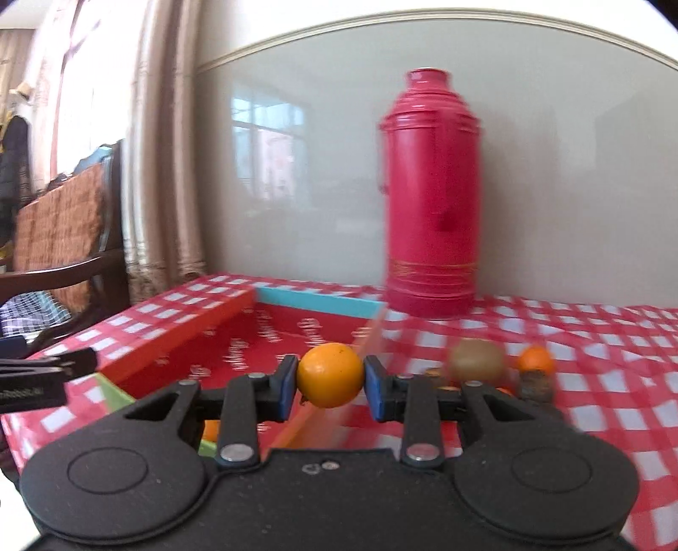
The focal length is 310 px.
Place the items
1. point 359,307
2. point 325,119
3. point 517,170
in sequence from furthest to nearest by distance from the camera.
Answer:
1. point 325,119
2. point 517,170
3. point 359,307

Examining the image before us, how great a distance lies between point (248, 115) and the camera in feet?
2.014

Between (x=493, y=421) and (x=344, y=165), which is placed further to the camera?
(x=344, y=165)

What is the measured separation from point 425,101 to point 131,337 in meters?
0.511

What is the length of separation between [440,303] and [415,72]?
0.337 m

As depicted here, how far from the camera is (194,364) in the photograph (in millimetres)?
293

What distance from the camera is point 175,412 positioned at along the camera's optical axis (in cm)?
6.9

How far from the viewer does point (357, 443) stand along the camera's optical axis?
0.694 feet

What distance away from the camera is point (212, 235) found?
73.5cm

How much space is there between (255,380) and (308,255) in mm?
558

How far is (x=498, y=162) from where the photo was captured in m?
0.456

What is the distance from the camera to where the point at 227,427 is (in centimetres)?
6.5

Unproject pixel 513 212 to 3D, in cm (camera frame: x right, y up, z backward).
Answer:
(31.6, 12.9, -46.9)

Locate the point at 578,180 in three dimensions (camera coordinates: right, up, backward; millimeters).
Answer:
(433, 187, -400)

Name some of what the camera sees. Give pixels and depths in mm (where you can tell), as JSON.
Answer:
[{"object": "tall pink thermos", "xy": [432, 199], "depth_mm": 374}, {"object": "round orange citrus", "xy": [331, 375], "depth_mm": 114}, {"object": "brown kiwi", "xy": [477, 360], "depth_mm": 255}, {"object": "red-and-white checked tablecloth", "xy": [593, 403]}, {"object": "smaller orange", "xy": [536, 360], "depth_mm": 245}]

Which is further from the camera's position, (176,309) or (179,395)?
(176,309)

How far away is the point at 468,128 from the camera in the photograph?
0.348 m

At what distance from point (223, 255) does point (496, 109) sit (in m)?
0.671
